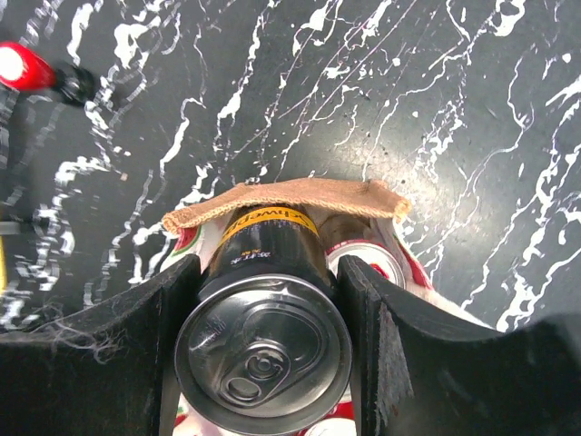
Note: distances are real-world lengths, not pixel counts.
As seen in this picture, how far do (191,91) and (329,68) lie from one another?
13.4cm

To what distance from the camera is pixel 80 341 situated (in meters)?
0.06

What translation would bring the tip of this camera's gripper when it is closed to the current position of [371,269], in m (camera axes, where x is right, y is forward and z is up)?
(0.035, -0.028, 0.001)

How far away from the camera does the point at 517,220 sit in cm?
31.1

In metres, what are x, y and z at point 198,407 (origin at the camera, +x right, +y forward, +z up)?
(-0.029, 0.109, -0.057)

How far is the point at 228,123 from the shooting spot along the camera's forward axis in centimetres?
34.1

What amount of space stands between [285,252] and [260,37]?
0.27 m

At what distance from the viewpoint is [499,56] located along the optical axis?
298mm

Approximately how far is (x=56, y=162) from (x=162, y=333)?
35.8 centimetres

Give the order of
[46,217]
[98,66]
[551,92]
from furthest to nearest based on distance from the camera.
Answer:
[46,217]
[98,66]
[551,92]

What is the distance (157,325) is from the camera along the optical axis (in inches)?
3.88

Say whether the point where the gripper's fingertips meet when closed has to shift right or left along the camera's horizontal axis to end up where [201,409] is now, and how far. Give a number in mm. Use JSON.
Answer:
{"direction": "left", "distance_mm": 19}

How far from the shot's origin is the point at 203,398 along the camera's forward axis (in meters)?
0.11

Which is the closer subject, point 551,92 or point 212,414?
point 212,414

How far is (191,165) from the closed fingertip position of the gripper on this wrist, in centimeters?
23.3

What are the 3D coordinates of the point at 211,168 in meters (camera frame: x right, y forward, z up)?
(-0.077, 0.349, 0.052)

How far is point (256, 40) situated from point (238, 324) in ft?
0.98

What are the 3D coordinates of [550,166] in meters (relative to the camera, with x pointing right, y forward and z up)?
(0.222, 0.302, 0.047)

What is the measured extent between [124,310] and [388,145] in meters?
0.28

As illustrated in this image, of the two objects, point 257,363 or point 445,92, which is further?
point 445,92

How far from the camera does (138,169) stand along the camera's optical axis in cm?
36.1

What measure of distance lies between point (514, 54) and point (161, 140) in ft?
1.07

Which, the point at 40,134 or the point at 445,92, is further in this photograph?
the point at 40,134

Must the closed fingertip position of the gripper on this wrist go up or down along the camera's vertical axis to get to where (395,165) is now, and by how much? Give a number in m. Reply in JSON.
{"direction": "up", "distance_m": 0.067}

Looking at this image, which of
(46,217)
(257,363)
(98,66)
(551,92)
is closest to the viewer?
(257,363)

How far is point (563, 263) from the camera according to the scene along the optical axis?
309mm

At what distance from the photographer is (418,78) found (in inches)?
12.21
